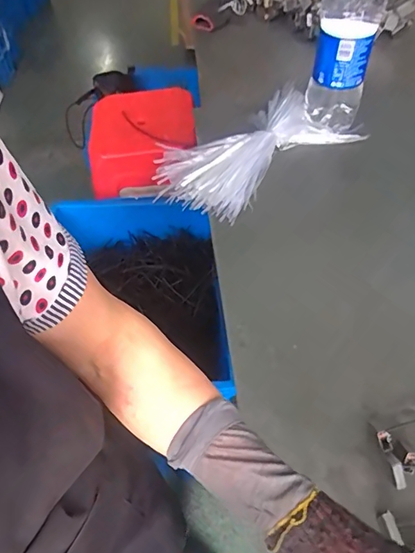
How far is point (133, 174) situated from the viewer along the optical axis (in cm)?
121.0

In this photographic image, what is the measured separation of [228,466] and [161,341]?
122mm

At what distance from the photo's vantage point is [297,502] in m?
0.354

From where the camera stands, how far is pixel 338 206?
993mm

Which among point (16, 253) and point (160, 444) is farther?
point (160, 444)

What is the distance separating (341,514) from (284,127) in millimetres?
768

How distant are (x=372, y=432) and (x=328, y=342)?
274 mm

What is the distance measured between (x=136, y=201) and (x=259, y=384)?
703 mm

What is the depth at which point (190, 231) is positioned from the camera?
1.205 metres

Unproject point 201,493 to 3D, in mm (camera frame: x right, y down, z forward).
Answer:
(-18, 608, 1247)

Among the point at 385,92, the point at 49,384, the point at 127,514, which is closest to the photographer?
the point at 49,384

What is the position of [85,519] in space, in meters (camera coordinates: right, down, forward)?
(-0.104, 0.208, 0.376)

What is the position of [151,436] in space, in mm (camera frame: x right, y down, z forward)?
(-49, 141, 394)

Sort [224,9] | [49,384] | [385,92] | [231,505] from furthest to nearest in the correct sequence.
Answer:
1. [224,9]
2. [385,92]
3. [231,505]
4. [49,384]

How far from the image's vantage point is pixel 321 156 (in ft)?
3.238

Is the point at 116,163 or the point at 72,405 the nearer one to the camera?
the point at 72,405

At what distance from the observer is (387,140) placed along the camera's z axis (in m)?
1.089

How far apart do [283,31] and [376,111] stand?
1.234 ft

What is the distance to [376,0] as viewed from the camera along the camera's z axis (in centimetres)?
80.3

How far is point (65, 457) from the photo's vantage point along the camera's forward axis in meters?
0.300

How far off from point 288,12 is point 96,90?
897mm

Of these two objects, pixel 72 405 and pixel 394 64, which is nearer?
pixel 72 405

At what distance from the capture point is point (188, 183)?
2.859 ft
